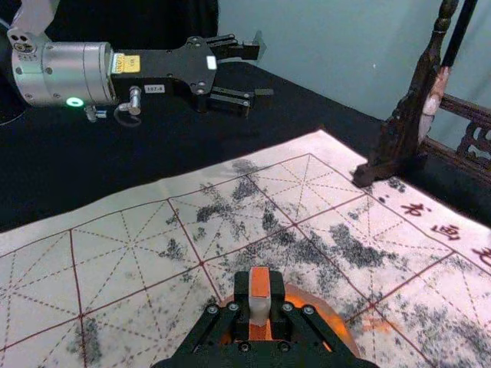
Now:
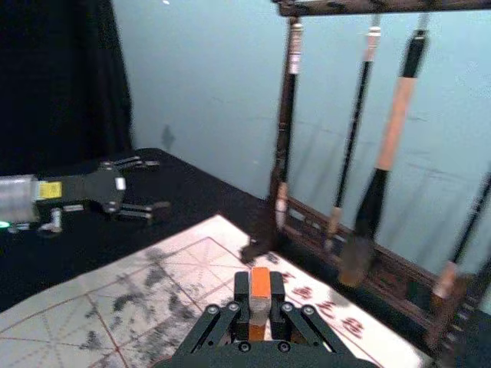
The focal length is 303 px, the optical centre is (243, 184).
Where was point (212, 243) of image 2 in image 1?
[314, 160]
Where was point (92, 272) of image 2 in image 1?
[174, 177]
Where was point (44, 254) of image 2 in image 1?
[125, 155]
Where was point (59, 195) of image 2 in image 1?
[138, 69]
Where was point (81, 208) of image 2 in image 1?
[163, 90]
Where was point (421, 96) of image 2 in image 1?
out of view
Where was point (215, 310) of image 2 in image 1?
on the gripper
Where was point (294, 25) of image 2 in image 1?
out of view
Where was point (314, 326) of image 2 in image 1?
on the gripper
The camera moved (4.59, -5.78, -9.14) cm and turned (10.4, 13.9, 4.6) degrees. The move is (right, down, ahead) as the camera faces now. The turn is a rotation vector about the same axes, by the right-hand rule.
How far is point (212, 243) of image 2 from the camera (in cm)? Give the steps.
Match in image 1: (314, 160)
Lens distortion: small
With the camera's turn undone = (314, 160) rotated by (-10.4, -13.9, -4.6) degrees = (239, 213)
Parallax in y = 213 - 243 = -30 px
Pixels from centre = 213 - 184 = 29 px
Depth = (focal length * move down - pixels from centre * move ahead) / parallax = (303 * (-5.78) - 29 * (-9.14)) / (-30) = (-1751.34 - (-265.06)) / (-30) = -1486.28 / (-30) = 49.5 cm
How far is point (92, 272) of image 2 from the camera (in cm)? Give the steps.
Match in image 1: (174, 177)
Lens distortion: small
With the camera's turn undone = (174, 177) rotated by (-10.4, -13.9, -4.6) degrees = (91, 244)
Parallax in y = 244 - 272 = -28 px
Pixels from centre = 244 - 184 = 60 px
Depth = (focal length * move down - pixels from centre * move ahead) / parallax = (303 * (-5.78) - 60 * (-9.14)) / (-28) = (-1751.34 - (-548.4)) / (-28) = -1202.94 / (-28) = 43.0 cm
